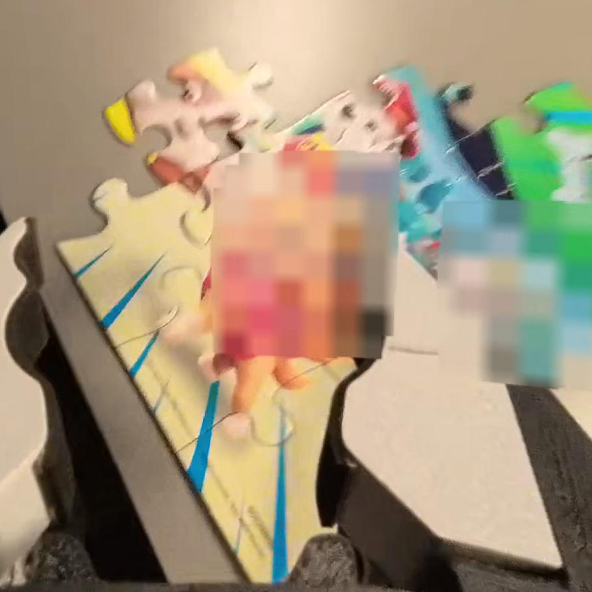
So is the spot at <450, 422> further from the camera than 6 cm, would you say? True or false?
True.
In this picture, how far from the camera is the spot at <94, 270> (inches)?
It's about 7.0 in away.
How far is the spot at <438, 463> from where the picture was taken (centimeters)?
The spot at <438, 463> sits about 7.6 cm away.
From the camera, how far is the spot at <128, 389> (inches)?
The spot at <128, 389> sits about 6.7 in away.
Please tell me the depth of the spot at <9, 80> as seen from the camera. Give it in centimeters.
The camera is 19.3 cm from the spot at <9, 80>.
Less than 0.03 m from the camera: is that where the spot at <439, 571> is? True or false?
False.
